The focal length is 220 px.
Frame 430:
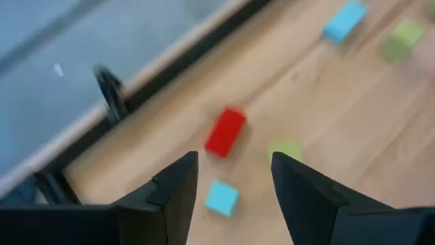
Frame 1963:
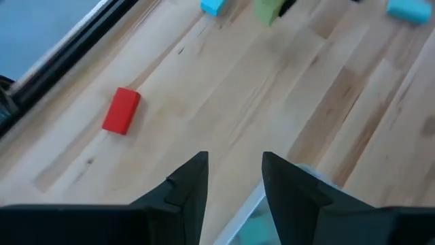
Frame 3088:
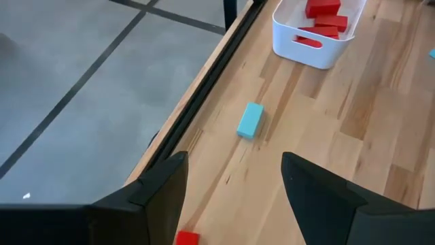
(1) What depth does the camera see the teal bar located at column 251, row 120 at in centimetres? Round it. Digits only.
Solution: 38
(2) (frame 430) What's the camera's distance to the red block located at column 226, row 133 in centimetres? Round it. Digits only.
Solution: 26
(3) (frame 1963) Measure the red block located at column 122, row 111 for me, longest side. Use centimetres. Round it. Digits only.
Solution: 6
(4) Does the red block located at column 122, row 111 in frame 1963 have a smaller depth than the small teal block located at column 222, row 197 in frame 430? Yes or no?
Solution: No.
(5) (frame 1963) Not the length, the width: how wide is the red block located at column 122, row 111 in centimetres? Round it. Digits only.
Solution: 3
